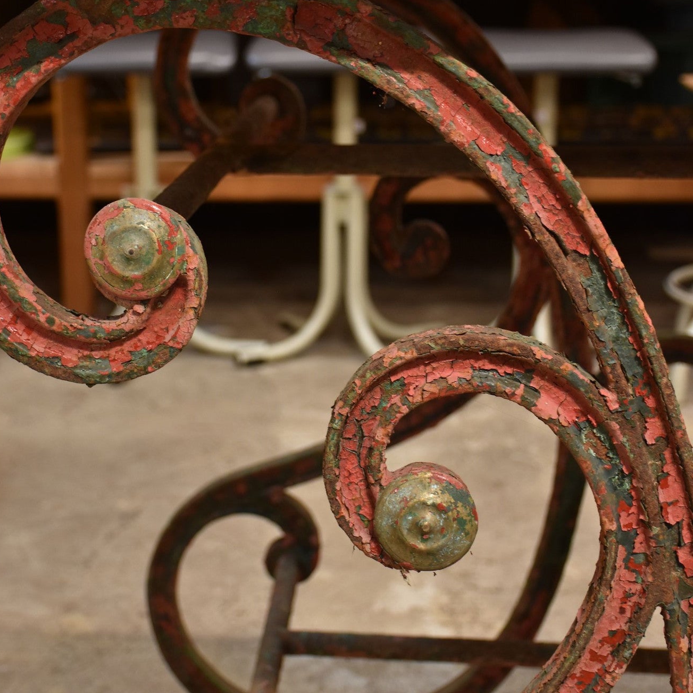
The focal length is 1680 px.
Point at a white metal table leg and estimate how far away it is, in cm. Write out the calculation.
Pixel: (144, 136)
Opposite edges: (141, 74), (147, 199)
Apparent size = √((147 − 141)² + (199 − 74)²) = 125 px
Actual size ≈ 12.9 cm
Distance = focal length × actual size / apparent size = 1680 × 12.9 / 125 = 173.4 cm
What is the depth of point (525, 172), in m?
0.87
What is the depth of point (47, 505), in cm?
141.6
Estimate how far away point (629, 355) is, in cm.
86.9
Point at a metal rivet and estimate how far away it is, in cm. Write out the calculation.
Pixel: (425, 518)
Opposite edges: (423, 465), (428, 569)
Apparent size = √((428 − 423)² + (569 − 465)²) = 104 px
Actual size ≈ 5.4 cm
Distance = focal length × actual size / apparent size = 1680 × 5.4 / 104 = 87.2 cm
